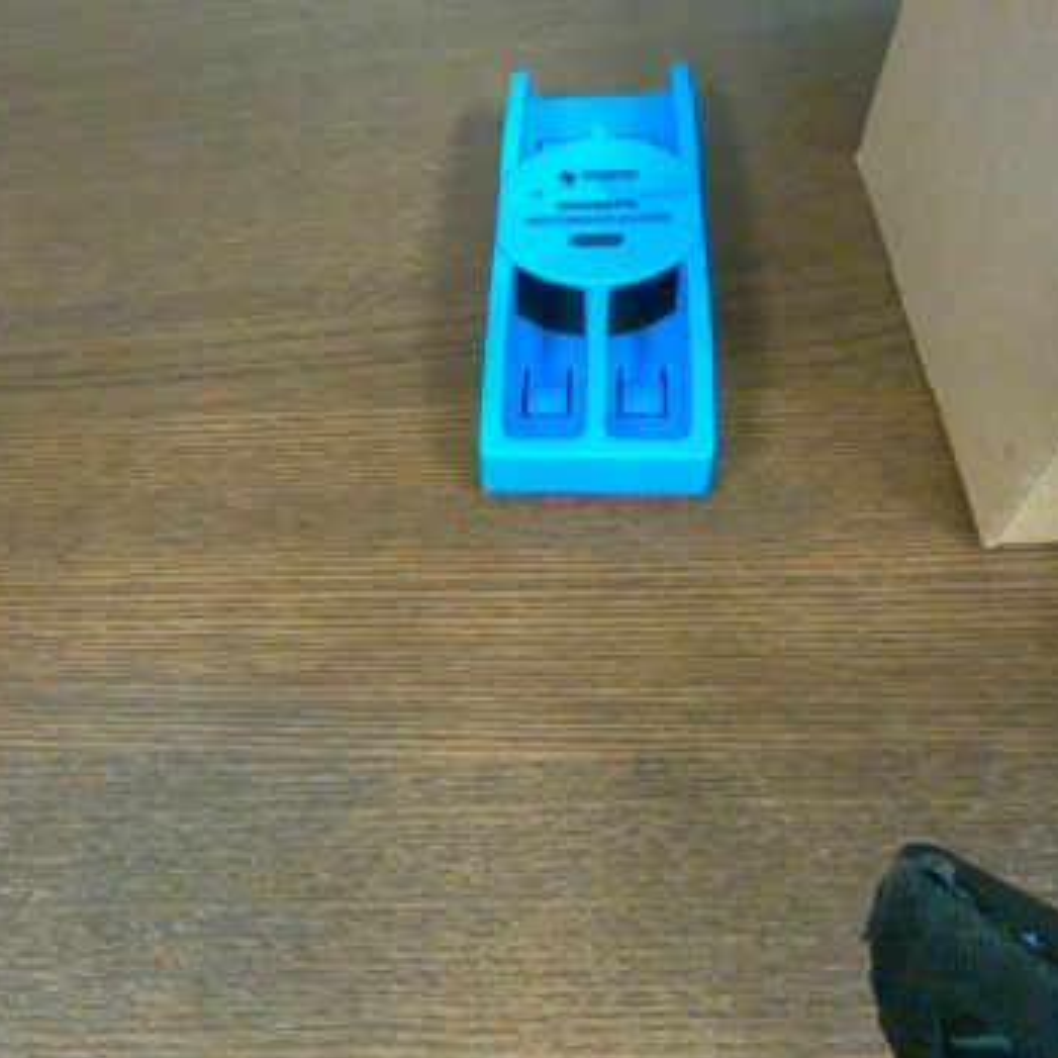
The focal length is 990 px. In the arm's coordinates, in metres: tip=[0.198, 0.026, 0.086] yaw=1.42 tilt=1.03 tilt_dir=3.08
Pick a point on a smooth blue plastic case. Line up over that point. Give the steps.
Smooth blue plastic case: pixel (601, 362)
Going straight down, the gripper lands at: (473, 1024)
Gap right in the image ≈ 0.036 m
Gap up in the image ≈ 0.136 m
Image right, in the arm's axes = (cos(yaw), sin(yaw)) = (cos(1.42), sin(1.42)) = (0.150, 0.989)
Image up, in the arm's axes = (-sin(yaw), cos(yaw)) = (-0.989, 0.150)
Move = gap right × image right + gap up × image up = 0.036 × (0.150, 0.989) + 0.136 × (-0.989, 0.150) = (-0.129, 0.056) m
New position = tip + move = (0.198, 0.026) + (-0.129, 0.056) = (0.069, 0.082) m
Distance to move = √((-0.129)² + 0.056²) = 0.141 m
Lined up to begin with (within 0.02 m)? 0.141 ≥ 0.02, so no
